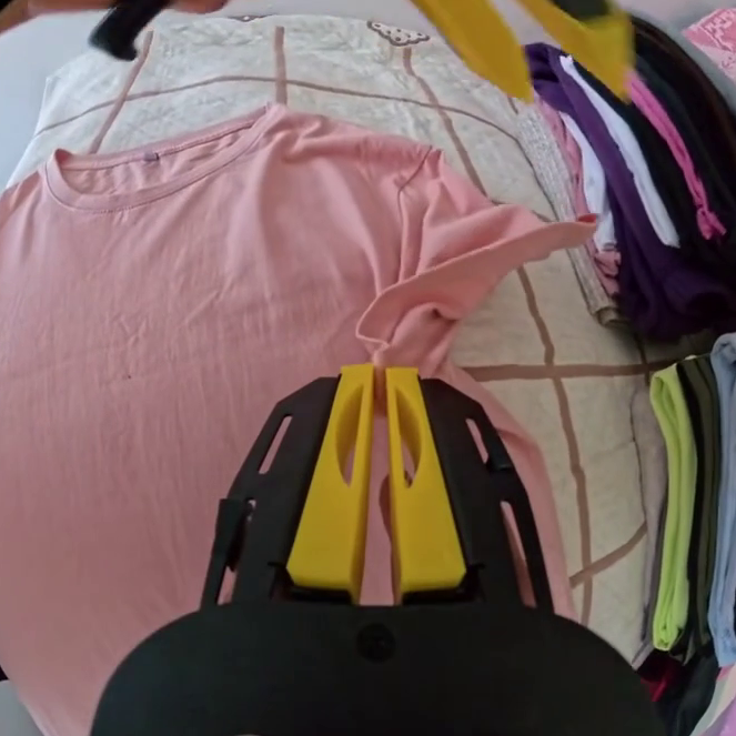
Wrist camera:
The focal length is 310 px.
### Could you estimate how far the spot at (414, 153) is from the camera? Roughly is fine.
24 centimeters

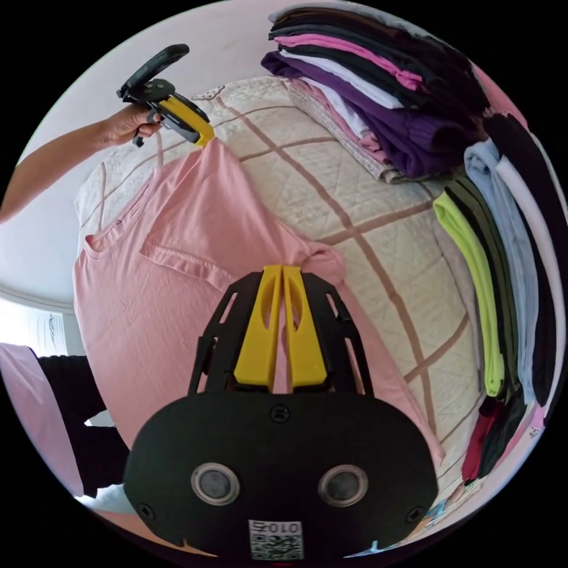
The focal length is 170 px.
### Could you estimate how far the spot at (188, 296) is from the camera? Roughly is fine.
16 centimeters

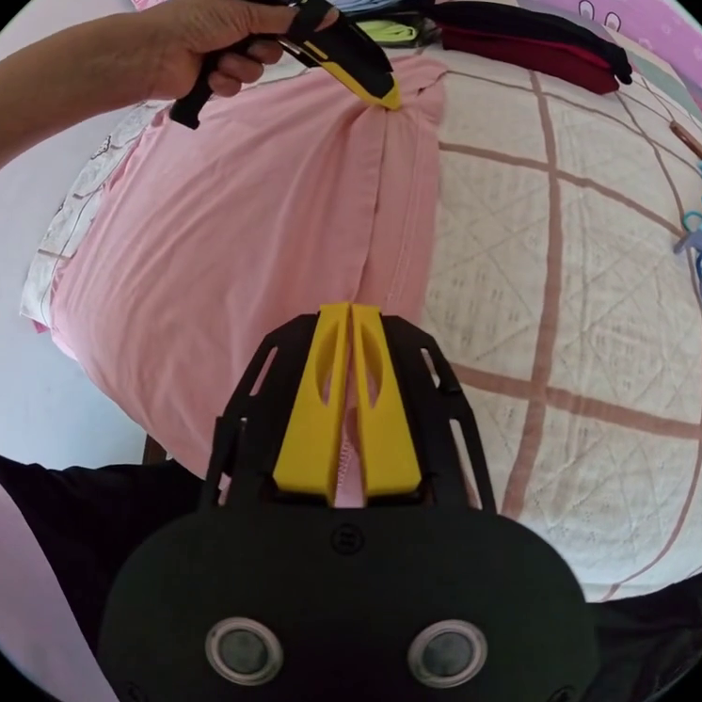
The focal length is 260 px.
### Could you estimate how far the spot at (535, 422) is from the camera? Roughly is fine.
12 centimeters

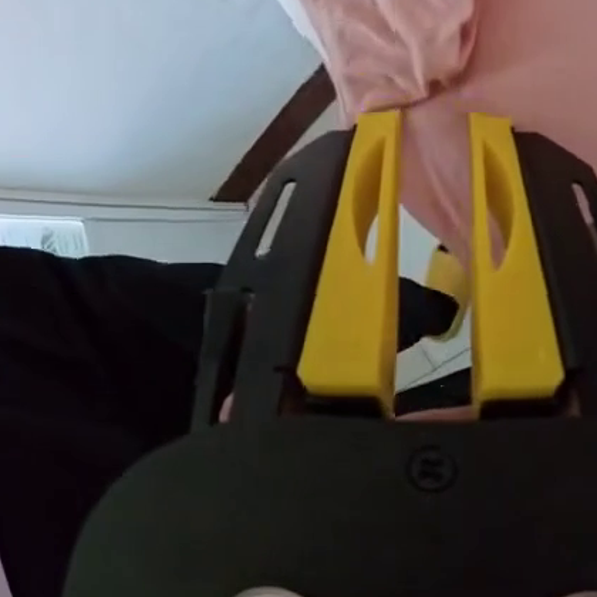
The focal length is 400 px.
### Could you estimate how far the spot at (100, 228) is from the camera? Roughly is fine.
101 centimeters

